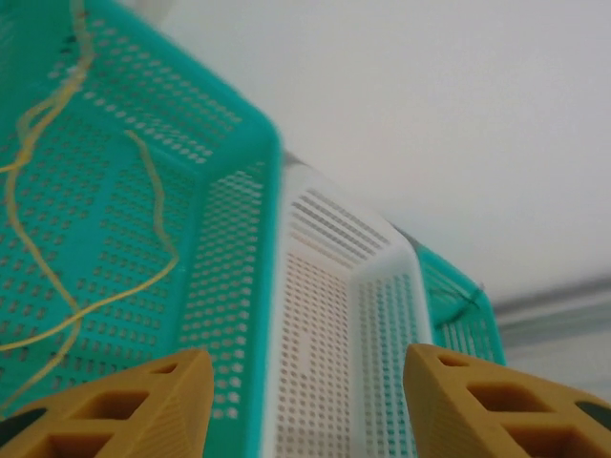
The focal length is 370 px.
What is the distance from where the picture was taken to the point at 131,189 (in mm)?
371

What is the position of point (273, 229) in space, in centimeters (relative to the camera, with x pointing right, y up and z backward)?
(-2.6, -0.3, -35.0)

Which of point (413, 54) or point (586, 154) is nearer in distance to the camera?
point (413, 54)

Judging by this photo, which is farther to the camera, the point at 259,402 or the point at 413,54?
the point at 413,54

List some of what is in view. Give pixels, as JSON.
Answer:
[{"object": "yellow cable", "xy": [158, 205]}]

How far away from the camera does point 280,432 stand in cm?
38.4

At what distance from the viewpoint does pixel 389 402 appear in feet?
1.52

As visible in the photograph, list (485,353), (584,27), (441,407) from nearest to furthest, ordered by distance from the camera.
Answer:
(441,407), (584,27), (485,353)

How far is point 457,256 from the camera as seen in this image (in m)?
0.74

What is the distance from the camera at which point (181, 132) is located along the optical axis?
40.8cm

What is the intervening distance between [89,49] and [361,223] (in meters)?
0.36

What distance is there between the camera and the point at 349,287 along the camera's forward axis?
56.8 centimetres

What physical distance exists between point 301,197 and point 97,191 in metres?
0.22

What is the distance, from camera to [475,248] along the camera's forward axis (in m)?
0.72

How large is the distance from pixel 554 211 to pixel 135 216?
0.64m

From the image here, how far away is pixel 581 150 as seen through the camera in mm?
508

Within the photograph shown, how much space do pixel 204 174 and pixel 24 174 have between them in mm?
177

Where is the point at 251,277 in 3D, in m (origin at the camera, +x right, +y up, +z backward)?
(-0.044, -0.044, -0.327)
